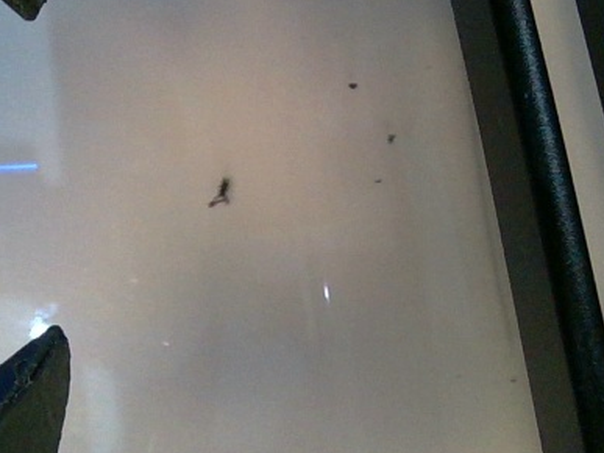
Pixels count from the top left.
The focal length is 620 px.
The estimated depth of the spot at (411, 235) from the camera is 26.4 cm.
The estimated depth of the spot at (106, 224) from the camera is 24.1 cm.
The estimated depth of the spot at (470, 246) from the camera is 26.9 cm.
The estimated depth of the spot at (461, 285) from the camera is 26.6 cm.
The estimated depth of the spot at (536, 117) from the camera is 9.5 cm.
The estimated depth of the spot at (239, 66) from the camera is 25.9 cm.
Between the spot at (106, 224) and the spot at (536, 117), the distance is 18.5 cm.
